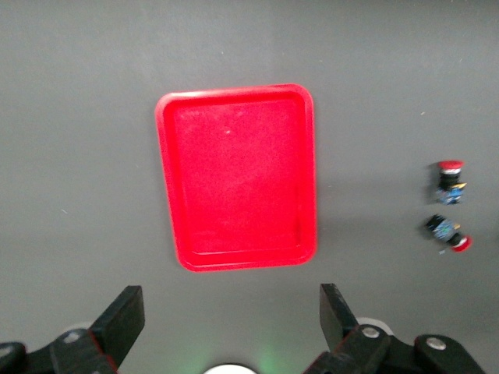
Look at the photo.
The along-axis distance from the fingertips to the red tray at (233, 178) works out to 408 millimetres.
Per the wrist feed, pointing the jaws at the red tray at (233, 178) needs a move up.
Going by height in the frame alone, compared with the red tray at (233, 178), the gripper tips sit lower.
